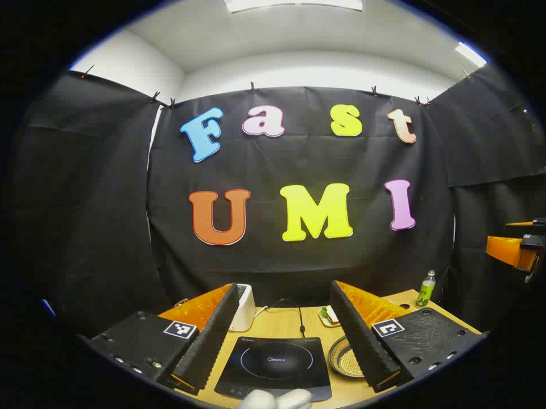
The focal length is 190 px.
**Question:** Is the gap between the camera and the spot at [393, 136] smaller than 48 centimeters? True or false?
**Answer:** False

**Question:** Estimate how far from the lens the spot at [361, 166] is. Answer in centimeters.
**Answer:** Approx. 84.9 centimeters

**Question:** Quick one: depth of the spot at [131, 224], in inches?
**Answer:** Approx. 27.7 inches

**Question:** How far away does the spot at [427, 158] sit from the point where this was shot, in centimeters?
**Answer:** Approx. 80.1 centimeters

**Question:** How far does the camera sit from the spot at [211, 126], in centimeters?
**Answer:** Approx. 89.9 centimeters

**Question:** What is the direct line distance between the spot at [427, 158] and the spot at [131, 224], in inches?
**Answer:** Approx. 68.6 inches

